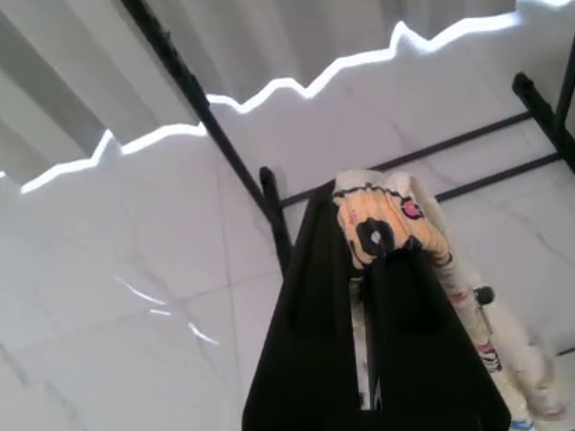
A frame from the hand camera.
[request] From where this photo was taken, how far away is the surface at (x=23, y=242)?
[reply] Depth: 1.4 m.
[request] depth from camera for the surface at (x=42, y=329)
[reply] Looks like 1.2 m.
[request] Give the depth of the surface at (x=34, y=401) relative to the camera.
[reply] Roughly 1.1 m from the viewpoint.
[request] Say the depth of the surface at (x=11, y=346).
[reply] Approximately 1.2 m.
